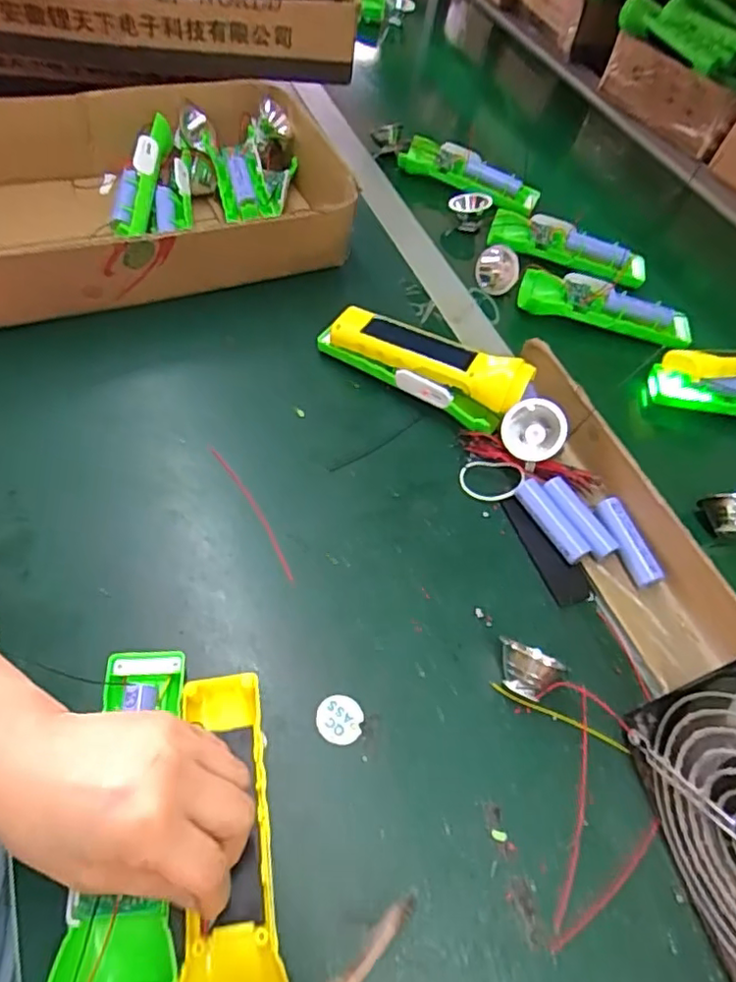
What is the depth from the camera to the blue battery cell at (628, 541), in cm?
43.1
